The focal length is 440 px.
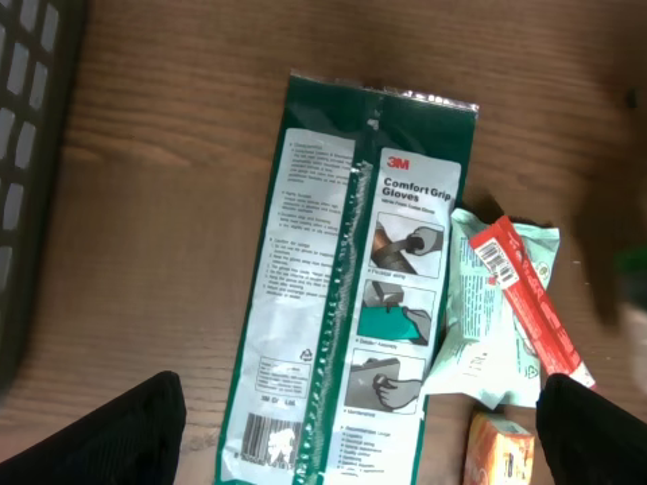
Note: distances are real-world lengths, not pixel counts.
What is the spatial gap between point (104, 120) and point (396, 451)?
306 millimetres

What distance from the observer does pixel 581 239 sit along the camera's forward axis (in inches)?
12.52

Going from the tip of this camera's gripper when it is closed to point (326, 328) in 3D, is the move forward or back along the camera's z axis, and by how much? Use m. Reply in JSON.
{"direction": "forward", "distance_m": 0.201}

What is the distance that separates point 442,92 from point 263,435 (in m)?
0.275

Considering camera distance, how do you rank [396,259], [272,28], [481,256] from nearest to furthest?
1. [481,256]
2. [396,259]
3. [272,28]

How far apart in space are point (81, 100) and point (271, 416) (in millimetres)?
256

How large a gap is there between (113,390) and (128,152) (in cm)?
16.3

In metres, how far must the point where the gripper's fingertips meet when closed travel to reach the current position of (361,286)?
0.205

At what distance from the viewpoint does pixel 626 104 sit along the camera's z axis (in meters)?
0.327

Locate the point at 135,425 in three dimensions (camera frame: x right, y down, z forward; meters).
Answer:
(-0.035, 0.034, 0.085)

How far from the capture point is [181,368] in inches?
12.05

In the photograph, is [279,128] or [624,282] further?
[279,128]

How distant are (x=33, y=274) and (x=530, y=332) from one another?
0.336 m

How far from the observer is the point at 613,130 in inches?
12.81

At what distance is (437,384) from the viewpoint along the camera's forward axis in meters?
0.289

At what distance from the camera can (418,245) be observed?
304 mm

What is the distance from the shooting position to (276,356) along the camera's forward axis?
0.293 m

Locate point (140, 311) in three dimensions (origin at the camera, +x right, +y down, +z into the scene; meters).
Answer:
(-0.124, 0.048, 0.309)

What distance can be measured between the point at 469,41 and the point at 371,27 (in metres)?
0.077

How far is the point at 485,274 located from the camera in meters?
0.281

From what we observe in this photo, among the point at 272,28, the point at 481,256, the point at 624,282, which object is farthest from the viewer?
the point at 272,28

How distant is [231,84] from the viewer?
0.323m

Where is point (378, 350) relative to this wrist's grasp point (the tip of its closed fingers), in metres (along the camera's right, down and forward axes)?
(0.031, 0.040, 0.200)

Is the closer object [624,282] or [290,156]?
[624,282]

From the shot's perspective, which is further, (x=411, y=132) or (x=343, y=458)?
(x=411, y=132)

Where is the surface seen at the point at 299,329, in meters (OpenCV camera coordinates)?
(-0.015, 0.058, 0.295)

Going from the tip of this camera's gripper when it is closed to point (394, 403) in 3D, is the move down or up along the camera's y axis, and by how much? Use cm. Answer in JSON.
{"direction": "down", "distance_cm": 7.5}
